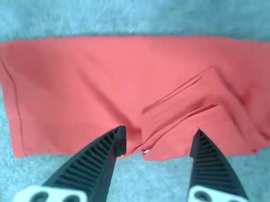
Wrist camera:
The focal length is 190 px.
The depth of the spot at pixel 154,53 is twenty-two centimetres.
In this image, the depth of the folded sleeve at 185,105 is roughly twenty-one centimetres.
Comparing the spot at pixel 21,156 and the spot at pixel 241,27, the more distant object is the spot at pixel 21,156.
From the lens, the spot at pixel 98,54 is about twenty-three centimetres away.
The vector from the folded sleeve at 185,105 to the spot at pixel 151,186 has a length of thirteen centimetres.
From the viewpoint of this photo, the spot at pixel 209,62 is twenty centimetres away.
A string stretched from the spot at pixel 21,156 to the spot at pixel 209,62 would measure twenty-seven centimetres.
